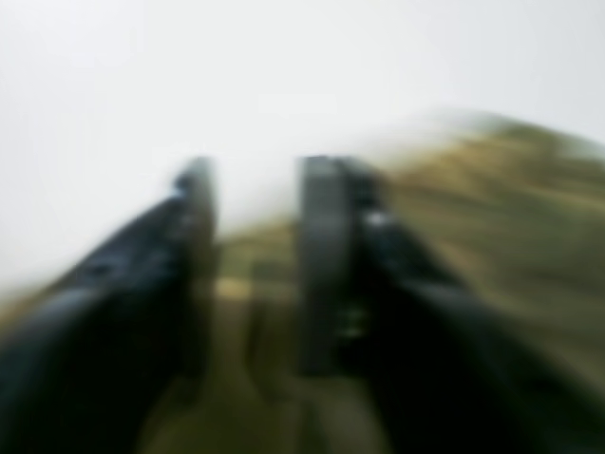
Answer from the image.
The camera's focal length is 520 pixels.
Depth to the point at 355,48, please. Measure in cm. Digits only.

24.4

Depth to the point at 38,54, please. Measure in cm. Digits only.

20.6

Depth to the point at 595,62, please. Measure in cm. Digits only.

27.5

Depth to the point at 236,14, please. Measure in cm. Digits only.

23.7

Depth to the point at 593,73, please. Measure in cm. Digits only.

27.0

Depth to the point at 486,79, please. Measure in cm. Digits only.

25.3

